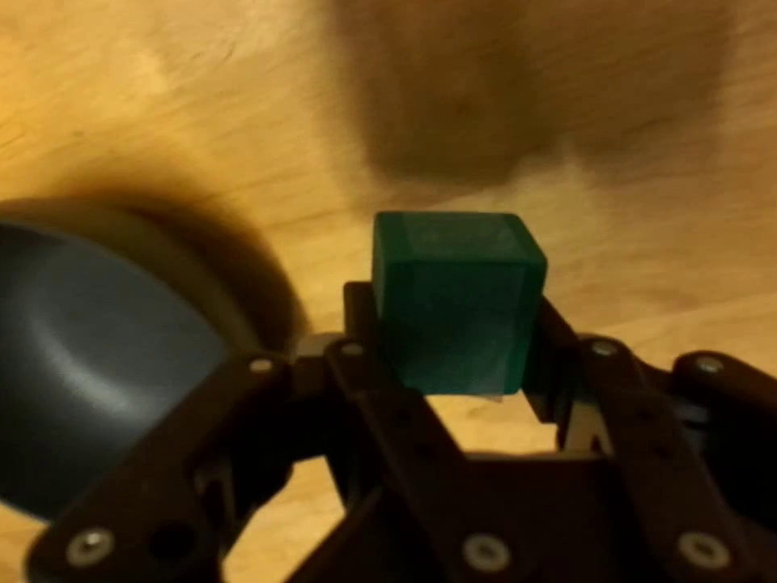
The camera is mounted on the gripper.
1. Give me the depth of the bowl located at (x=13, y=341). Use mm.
Approximately 295 mm
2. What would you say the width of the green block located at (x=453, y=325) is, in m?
Approximately 0.038 m
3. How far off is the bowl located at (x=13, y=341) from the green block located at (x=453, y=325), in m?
Approximately 0.244 m
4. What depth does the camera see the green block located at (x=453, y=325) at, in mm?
Approximately 141 mm
